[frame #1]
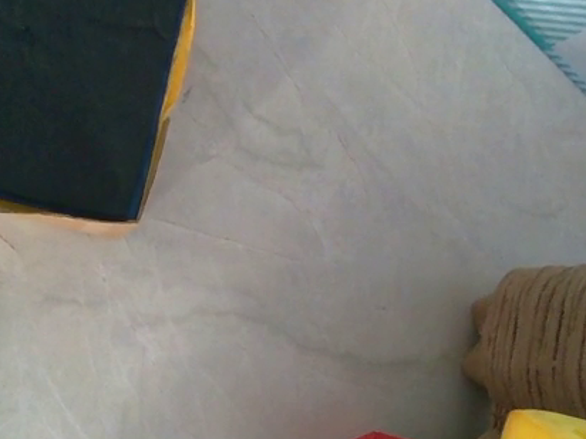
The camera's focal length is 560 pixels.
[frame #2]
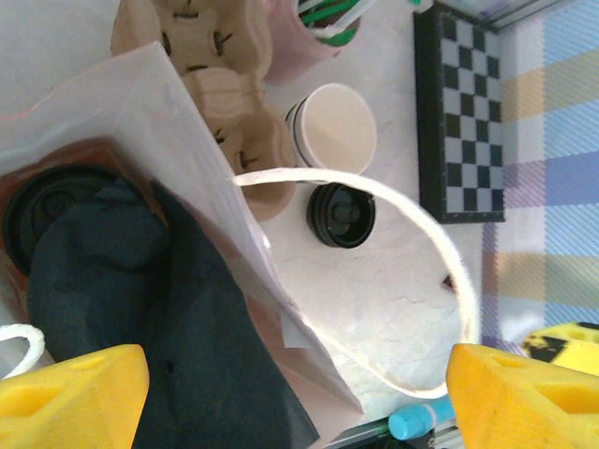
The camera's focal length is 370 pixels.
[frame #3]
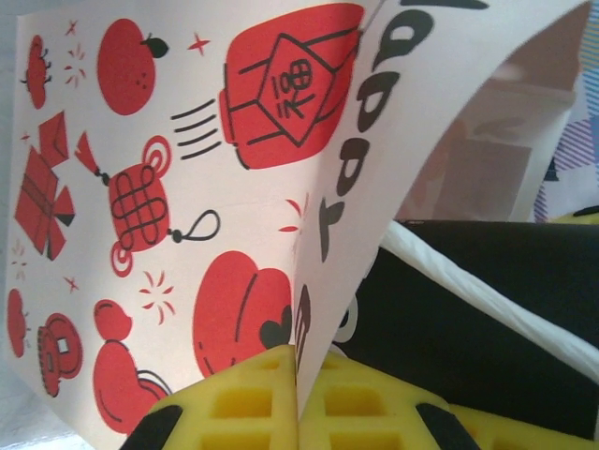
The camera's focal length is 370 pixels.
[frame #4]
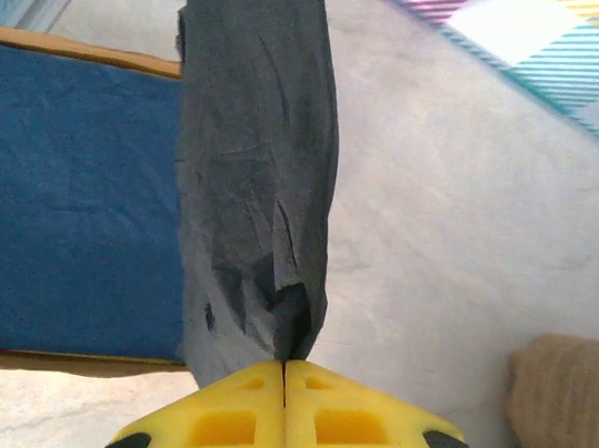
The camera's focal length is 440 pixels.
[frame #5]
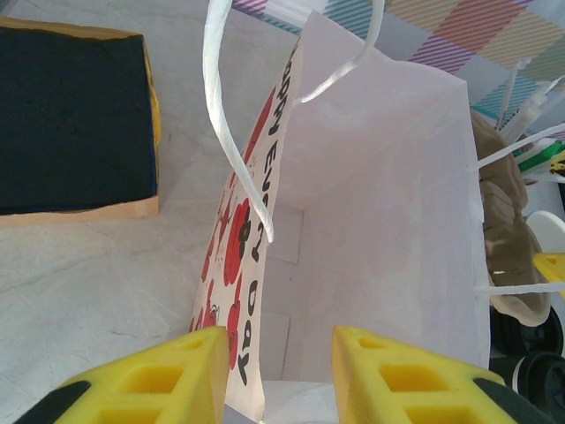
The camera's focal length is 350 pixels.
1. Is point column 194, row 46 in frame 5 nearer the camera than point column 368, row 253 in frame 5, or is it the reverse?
Of point column 194, row 46 in frame 5 and point column 368, row 253 in frame 5, nearest the camera position is point column 368, row 253 in frame 5.
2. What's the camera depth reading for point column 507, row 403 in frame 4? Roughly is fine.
The photo places point column 507, row 403 in frame 4 at a depth of 391 mm.
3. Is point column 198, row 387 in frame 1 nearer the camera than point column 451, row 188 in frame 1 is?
yes
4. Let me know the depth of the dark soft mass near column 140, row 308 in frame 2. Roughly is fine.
The range from the camera to the dark soft mass near column 140, row 308 in frame 2 is 239 mm.
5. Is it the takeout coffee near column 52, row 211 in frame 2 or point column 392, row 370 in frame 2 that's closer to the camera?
Of the takeout coffee near column 52, row 211 in frame 2 and point column 392, row 370 in frame 2, the shallower in depth is the takeout coffee near column 52, row 211 in frame 2.
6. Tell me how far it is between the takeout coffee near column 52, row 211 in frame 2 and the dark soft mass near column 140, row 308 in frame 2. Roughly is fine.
The distance from the takeout coffee near column 52, row 211 in frame 2 to the dark soft mass near column 140, row 308 in frame 2 is 83 mm.
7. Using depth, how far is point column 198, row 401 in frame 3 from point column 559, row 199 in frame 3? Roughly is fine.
The estimated distance from point column 559, row 199 in frame 3 to point column 198, row 401 in frame 3 is 847 mm.
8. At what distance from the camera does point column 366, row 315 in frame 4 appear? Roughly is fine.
As far as I can tell, point column 366, row 315 in frame 4 is 381 mm from the camera.
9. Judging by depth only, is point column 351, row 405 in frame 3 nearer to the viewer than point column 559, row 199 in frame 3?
yes
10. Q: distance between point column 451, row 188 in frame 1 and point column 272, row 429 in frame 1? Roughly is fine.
In the real scene, point column 451, row 188 in frame 1 and point column 272, row 429 in frame 1 are separated by 230 mm, point to point.
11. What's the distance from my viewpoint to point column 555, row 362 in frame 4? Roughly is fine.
The distance between the lens and point column 555, row 362 in frame 4 is 341 mm.
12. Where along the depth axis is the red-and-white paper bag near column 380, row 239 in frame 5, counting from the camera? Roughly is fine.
The distance between the lens and the red-and-white paper bag near column 380, row 239 in frame 5 is 270 mm.
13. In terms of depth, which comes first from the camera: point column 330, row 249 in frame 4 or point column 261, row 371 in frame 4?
Of point column 330, row 249 in frame 4 and point column 261, row 371 in frame 4, the camera is closer to point column 261, row 371 in frame 4.
